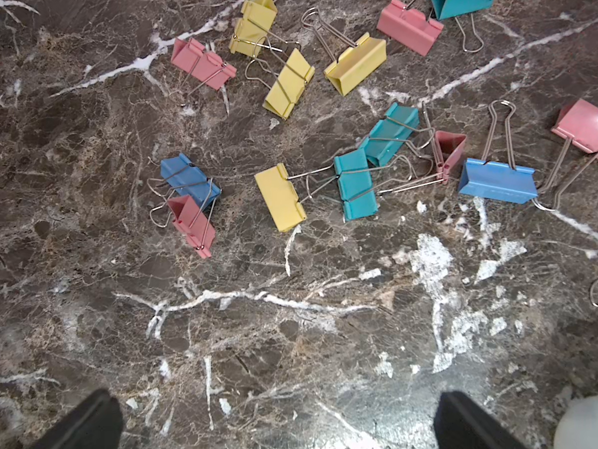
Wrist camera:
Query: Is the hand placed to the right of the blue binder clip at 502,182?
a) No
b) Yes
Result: a
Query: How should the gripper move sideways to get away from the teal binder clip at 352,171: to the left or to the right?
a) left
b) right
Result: a
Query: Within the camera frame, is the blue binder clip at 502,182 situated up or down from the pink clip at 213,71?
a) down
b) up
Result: a
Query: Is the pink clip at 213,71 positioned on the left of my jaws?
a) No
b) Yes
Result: b
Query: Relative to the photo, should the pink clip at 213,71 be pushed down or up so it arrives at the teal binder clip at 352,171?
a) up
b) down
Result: b
